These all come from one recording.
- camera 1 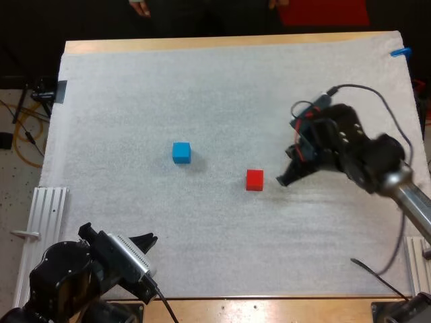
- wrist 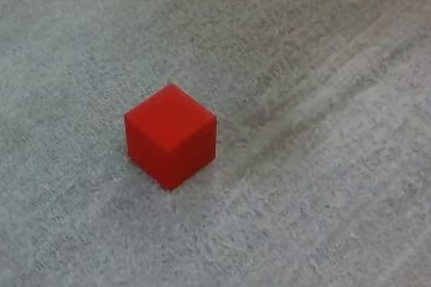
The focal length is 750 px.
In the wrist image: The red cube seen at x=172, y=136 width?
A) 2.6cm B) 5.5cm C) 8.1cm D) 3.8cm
B) 5.5cm
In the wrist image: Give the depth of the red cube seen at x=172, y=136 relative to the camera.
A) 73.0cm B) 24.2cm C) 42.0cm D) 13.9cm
C) 42.0cm
